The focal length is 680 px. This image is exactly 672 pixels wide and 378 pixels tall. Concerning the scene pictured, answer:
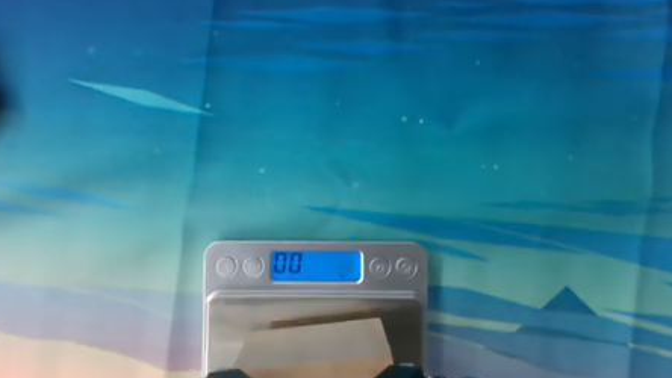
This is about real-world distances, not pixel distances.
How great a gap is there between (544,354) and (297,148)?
0.155 metres

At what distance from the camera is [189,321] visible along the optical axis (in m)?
0.326

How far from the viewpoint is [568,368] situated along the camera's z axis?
33.3cm

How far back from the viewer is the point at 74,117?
1.066ft

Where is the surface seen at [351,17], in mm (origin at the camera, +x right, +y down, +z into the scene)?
(8, -83, 330)

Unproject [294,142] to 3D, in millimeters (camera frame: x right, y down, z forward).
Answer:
(-20, -22, 329)

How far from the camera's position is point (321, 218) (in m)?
0.329

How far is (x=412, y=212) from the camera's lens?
0.330 meters

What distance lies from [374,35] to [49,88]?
0.157 metres

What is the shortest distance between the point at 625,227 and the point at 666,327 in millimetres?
52

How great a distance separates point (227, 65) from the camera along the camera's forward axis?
0.328 metres

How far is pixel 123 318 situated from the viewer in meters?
0.325

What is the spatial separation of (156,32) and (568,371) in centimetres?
25.7

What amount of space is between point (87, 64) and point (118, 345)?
135mm

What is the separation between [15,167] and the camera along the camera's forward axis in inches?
12.75

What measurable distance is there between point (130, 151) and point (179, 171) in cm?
2.5

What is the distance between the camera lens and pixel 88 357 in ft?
1.065

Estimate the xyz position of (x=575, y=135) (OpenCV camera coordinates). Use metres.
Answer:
(0.116, -0.026, 0.333)
